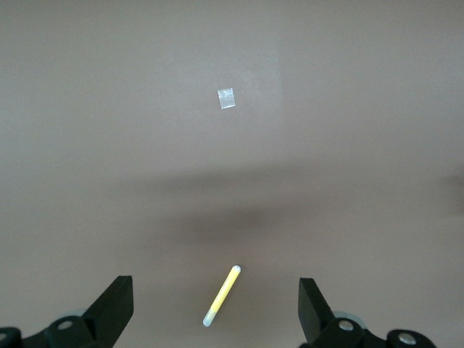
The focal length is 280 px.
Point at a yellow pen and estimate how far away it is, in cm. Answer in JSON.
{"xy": [221, 294], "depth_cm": 51.2}
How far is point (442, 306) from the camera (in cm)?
54.4
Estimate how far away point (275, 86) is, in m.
0.457
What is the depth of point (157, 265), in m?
0.513
